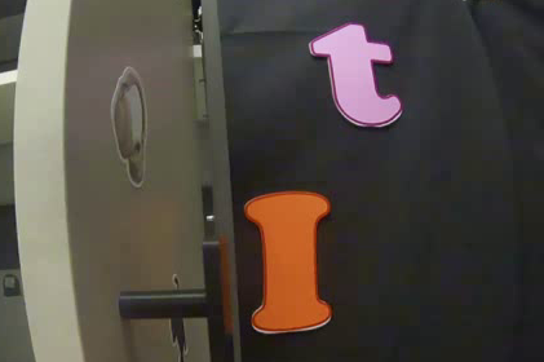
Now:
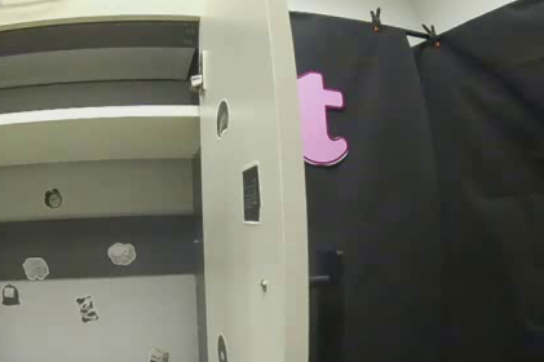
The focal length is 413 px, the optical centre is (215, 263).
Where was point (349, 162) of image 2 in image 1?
[404, 123]
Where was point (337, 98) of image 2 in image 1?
[385, 52]
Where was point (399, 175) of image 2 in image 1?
[464, 139]
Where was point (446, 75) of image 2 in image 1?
[506, 28]
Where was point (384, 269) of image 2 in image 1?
[449, 249]
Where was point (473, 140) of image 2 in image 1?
out of view
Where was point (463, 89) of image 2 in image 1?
[527, 43]
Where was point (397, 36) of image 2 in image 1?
out of view
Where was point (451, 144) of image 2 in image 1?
[521, 103]
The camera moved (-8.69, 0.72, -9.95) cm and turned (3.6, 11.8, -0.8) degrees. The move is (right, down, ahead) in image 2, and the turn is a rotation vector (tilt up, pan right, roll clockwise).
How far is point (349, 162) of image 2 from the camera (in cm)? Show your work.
In image 1: (404, 123)
Lens distortion: too large to triangulate
Estimated depth ≈ 88.0 cm
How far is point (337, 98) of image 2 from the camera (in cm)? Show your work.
In image 1: (385, 52)
Lens distortion: too large to triangulate
Estimated depth ≈ 86.8 cm
